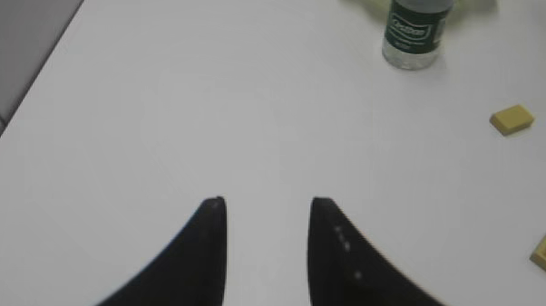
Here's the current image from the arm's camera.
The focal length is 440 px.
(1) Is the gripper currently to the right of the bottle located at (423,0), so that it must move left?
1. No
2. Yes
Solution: 1. No
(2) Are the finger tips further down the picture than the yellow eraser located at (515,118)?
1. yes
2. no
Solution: 1. yes
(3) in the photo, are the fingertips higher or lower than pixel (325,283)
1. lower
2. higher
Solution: 2. higher
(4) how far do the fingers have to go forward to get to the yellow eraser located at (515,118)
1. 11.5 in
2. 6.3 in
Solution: 1. 11.5 in
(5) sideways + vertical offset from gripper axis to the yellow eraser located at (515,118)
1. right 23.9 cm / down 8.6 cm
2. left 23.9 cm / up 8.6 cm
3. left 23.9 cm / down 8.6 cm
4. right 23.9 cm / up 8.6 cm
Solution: 1. right 23.9 cm / down 8.6 cm
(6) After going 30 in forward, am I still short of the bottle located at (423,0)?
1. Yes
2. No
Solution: 2. No
